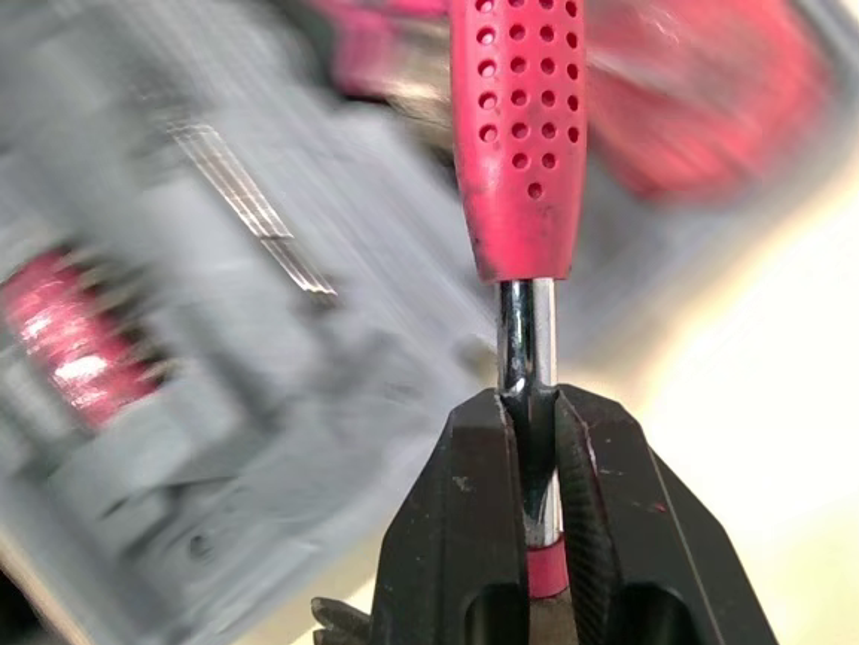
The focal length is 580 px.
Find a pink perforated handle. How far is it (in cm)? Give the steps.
Location: (517, 58)
Edge pixels: (454, 141), (585, 138)
Apparent size = sqrt((585 - 454)**2 + (141 - 138)**2) = 131 px
Physical size ~ 2.2 cm
Distance = focal length * physical size / apparent size = 580 * 2.2 / 131 = 9.7 cm
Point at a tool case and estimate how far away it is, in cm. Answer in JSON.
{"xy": [170, 513], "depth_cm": 15.5}
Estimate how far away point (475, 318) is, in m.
0.146
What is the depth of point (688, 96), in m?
0.137
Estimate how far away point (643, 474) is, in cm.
6.9
